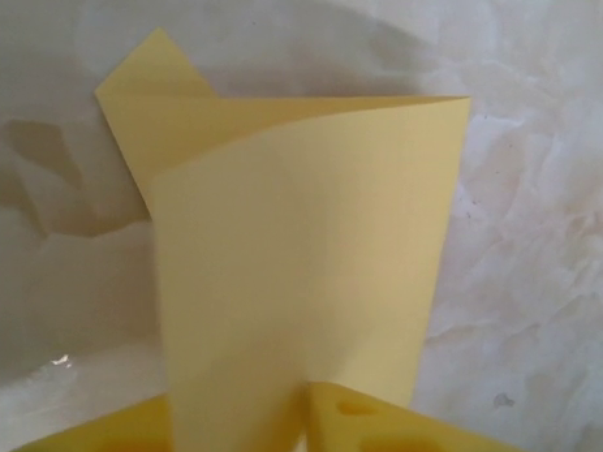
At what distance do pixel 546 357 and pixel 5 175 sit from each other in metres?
0.19

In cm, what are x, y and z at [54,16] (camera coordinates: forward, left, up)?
(8.0, 4.0, 3.4)

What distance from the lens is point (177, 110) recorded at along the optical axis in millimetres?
92

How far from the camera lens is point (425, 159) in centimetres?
12.7

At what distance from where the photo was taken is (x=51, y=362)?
3.85 inches

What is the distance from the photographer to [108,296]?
100 mm

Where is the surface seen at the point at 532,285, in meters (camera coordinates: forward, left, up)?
(0.178, -0.077, -0.020)

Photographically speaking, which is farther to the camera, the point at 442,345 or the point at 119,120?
the point at 442,345

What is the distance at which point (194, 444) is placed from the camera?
66mm

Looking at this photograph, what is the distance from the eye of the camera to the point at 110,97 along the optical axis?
0.288ft

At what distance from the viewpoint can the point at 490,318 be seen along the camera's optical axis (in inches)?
6.76

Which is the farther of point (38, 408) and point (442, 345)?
point (442, 345)

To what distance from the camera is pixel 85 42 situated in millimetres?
83

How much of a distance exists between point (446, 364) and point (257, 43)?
0.386 ft

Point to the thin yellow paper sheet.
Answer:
(300, 241)

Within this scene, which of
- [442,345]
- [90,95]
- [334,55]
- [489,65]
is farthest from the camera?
[442,345]

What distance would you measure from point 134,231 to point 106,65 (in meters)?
0.03

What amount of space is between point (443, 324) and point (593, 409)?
12.7cm
